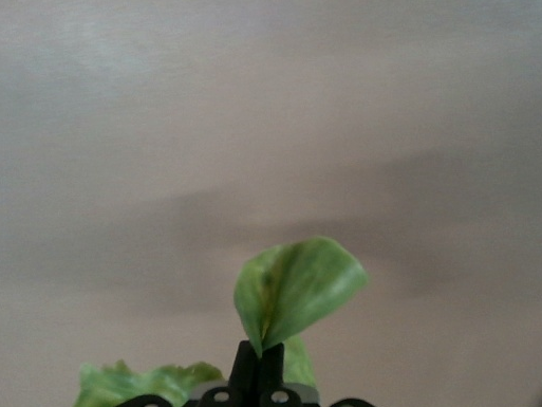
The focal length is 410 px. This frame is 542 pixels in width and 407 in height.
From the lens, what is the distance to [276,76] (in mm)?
238

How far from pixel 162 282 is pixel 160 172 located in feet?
0.270

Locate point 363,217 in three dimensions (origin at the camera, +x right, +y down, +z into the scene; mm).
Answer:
(62, 9, 269)

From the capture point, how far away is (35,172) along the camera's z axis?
0.870 ft

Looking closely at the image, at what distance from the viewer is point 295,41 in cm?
23.0

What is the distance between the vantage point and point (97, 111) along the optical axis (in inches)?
9.81

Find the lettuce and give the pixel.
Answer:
(294, 293)

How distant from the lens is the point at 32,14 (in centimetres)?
23.1

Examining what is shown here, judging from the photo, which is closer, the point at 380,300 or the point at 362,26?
the point at 362,26

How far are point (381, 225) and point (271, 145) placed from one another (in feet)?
0.299

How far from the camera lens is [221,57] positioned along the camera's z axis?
235mm

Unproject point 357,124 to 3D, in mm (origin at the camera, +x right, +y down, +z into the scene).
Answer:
(52, -47, 246)

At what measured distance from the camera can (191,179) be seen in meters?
0.263

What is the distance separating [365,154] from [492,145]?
0.258ft

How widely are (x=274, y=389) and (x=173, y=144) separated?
0.576 feet

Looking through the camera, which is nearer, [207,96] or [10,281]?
[207,96]

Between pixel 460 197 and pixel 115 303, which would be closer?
pixel 460 197

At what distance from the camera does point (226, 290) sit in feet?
0.965
